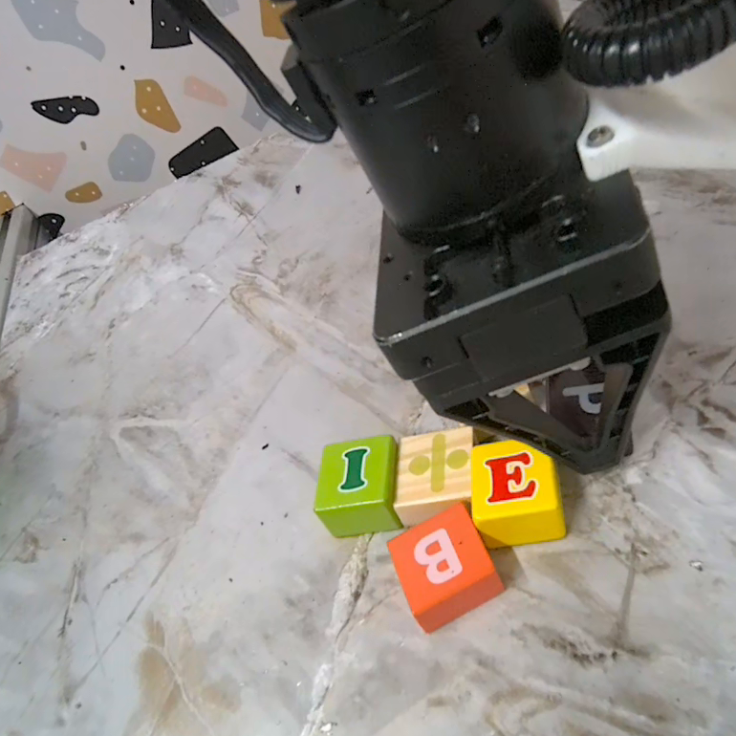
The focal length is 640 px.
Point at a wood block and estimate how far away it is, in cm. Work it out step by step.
Location: (519, 514)
Edge pixels: (471, 498), (559, 486)
Span in the image = √((559 - 471)² + (498 - 486)²) = 89 px
Actual span ≈ 2.9 cm
Depth = focal length × actual span / span in the image = 640 × 2.9 / 89 = 20.9 cm
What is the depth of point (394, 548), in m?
0.217
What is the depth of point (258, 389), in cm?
30.8
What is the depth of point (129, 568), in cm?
26.4
